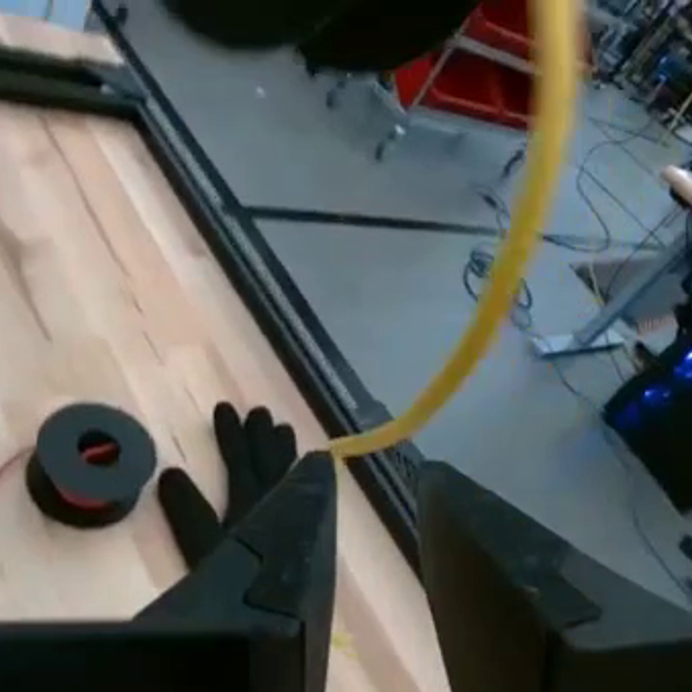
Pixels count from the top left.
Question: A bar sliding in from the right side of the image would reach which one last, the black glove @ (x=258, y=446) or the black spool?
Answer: The black spool

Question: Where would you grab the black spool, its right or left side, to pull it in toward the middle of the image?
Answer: Right

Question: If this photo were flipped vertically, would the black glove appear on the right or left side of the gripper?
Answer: Left

